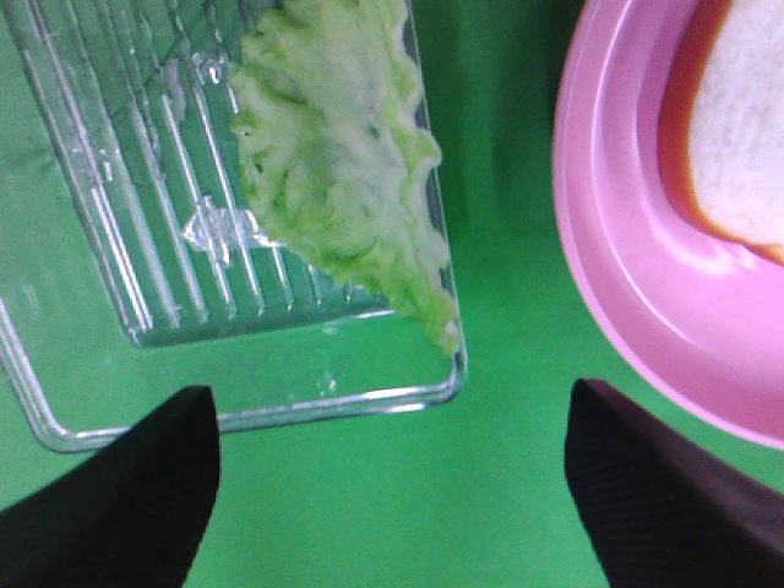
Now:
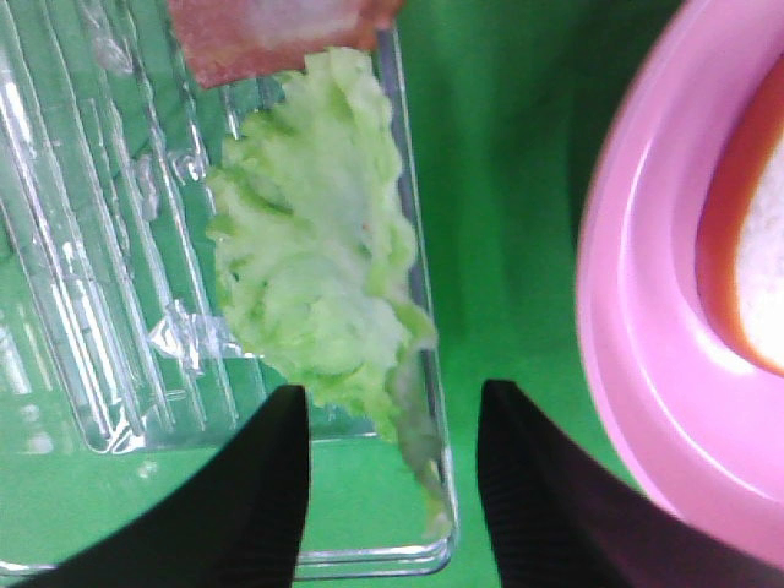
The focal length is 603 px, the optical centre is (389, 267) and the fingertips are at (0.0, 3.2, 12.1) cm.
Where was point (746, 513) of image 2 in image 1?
[698, 368]
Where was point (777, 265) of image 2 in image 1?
[724, 136]
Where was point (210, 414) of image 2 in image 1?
[239, 304]
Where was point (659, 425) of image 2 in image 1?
[627, 295]
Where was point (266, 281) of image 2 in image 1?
[286, 171]
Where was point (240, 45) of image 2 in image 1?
out of view
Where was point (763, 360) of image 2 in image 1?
[714, 226]
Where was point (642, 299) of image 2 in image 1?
[611, 179]
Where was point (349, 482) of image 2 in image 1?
[366, 350]
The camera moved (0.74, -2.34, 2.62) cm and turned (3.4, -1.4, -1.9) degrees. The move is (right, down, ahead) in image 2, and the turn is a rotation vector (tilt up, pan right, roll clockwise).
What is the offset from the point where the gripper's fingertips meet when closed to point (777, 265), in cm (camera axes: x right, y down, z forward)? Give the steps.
Same point in image 1: (724, 136)
Lens distortion: small
With the camera's turn undone = (724, 136) rotated by (-3.4, 1.4, 1.9) degrees = (743, 183)
Parallax in y = 183 − 265 = -82 px
Pixels from centre = 183 − 267 = -84 px
Depth = (focal length × move down − pixels from centre × move ahead) ÷ parallax = (603 × (-2.34) − (-84) × 2.62) ÷ (-82) = (-1411.02 − (-220.08)) ÷ (-82) = -1190.94 ÷ (-82) = 14.5 cm
Right of the camera = (x − centre x) × depth ÷ focal length = (777 − 389) × 14.5 ÷ 603 = 9.3 cm
Down from the camera = (y − centre y) × depth ÷ focal length = (265 − 267) × 14.5 ÷ 603 = 0.0 cm
From the fingertips = (right, down, depth) − fingertips = (9.3, 0.0, 14.5) − (0.0, 3.2, 12.1) = (9.3, -3.2, 2.4) cm
Between the fingers? no
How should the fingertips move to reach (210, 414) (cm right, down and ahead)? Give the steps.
Same point in image 1: (239, 304)
Lens distortion: small
With the camera's turn undone = (239, 304) rotated by (-3.4, 1.4, 1.9) degrees = (252, 335)
Parallax in y = 335 − 414 = -79 px
Pixels from centre = 335 − 267 = 68 px
Depth = (focal length × move down − pixels from centre × move ahead) ÷ parallax = (603 × (-2.34) − 68 × 2.62) ÷ (-79) = (-1411.02 − 178.16) ÷ (-79) = -1589.18 ÷ (-79) = 20.1 cm
Right of the camera = (x − centre x) × depth ÷ focal length = (210 − 389) × 20.1 ÷ 603 = -6.0 cm
Down from the camera = (y − centre y) × depth ÷ focal length = (414 − 267) × 20.1 ÷ 603 = 4.9 cm
From the fingertips = (right, down, depth) − fingertips = (-6.0, 4.9, 20.1) − (0.0, 3.2, 12.1) = (-6.0, 1.7, 8.0) cm
Between the fingers? no
